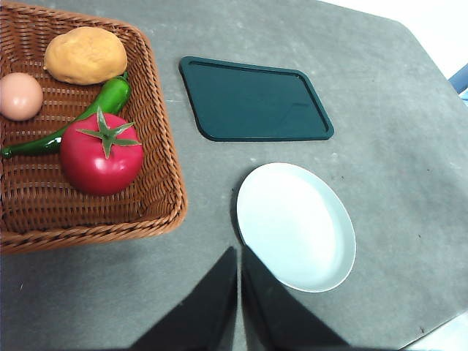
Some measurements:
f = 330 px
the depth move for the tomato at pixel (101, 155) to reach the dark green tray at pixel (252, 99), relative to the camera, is farther
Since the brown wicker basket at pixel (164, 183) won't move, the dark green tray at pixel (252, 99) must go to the left in the image to meet it.
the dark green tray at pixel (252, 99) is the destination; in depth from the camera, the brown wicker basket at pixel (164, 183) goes farther
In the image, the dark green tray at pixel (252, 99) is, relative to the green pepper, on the right.
